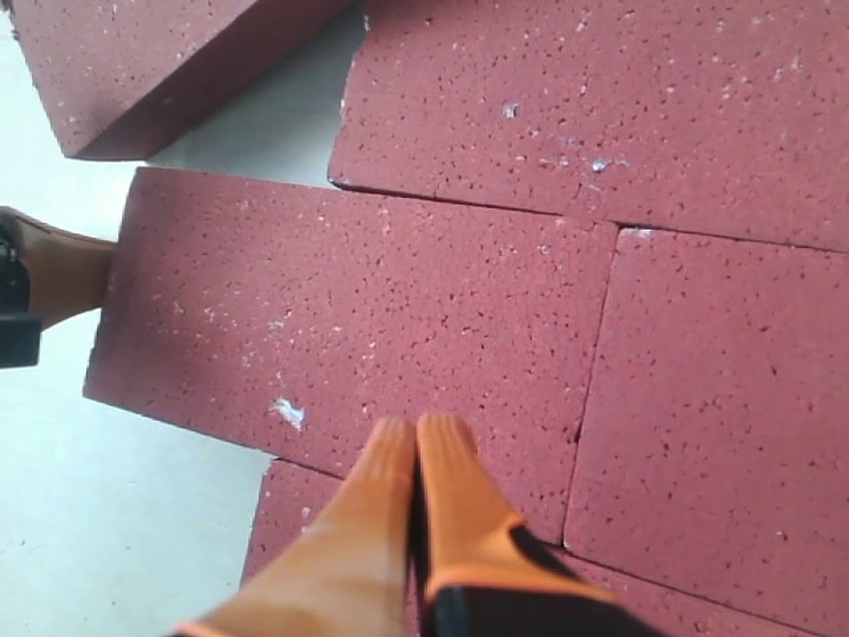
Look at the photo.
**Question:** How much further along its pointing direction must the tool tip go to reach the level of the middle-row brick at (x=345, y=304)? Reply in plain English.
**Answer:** Depth-wise, along the approach, the middle-row brick at (x=345, y=304) lies in front of the fingers by 15.7 centimeters.

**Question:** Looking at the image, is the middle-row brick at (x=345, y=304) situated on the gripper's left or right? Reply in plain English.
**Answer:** Compared with the jaws, the middle-row brick at (x=345, y=304) is off to the left.

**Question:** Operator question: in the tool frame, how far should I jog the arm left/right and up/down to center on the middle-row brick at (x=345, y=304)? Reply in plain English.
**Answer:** The in-plane displacement from the gripper axis to the middle-row brick at (x=345, y=304) amounts to 3.1 centimeters to the left and 3.0 centimeters down.

